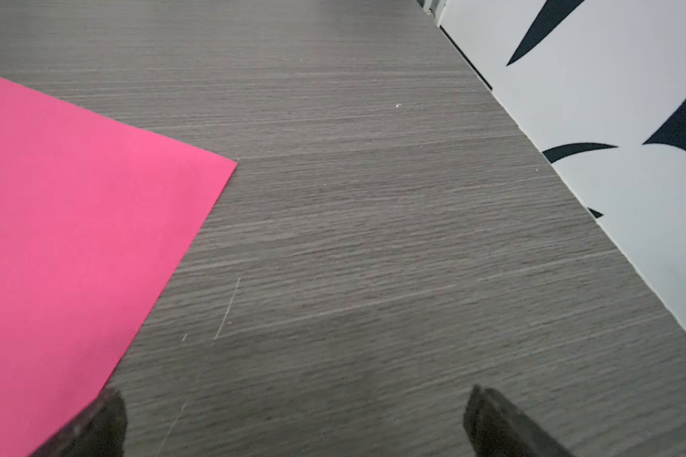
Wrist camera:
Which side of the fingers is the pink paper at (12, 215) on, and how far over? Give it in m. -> left by 0.145 m
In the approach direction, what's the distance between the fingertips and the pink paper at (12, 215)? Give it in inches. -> about 3.4 in
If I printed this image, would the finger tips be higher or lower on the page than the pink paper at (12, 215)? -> lower
